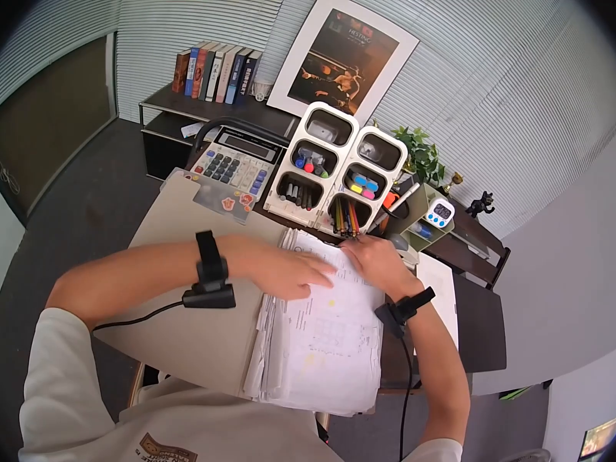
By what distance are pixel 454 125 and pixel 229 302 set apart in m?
1.343

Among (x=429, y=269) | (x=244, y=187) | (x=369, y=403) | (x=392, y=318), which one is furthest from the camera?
(x=429, y=269)

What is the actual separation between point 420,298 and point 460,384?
0.533ft

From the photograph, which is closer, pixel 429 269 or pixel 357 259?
pixel 357 259

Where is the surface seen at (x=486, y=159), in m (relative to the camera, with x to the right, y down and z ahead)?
(1.080, -0.454, 1.092)

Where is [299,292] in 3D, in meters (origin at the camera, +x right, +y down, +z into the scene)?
(-0.011, 0.085, 0.318)

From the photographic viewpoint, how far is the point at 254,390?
26.6 cm

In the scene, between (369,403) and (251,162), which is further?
(251,162)

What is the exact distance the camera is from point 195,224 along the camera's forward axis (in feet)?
1.119

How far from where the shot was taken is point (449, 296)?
64.5 cm

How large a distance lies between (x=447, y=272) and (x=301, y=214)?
0.560 meters

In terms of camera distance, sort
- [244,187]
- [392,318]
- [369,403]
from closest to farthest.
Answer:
[369,403] → [392,318] → [244,187]

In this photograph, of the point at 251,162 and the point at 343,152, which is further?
the point at 251,162

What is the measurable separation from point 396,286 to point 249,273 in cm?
23.5

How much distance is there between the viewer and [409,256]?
50.3 cm

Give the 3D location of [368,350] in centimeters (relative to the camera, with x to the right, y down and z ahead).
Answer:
(10.5, 20.6, 36.2)

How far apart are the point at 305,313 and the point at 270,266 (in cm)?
13.1

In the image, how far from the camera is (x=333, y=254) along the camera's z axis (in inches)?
17.61

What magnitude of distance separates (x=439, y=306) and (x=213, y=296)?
0.646 metres

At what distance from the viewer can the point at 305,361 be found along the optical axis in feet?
1.066

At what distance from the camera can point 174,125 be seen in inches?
36.89

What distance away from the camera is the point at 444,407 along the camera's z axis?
0.234 m

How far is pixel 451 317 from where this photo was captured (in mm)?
605
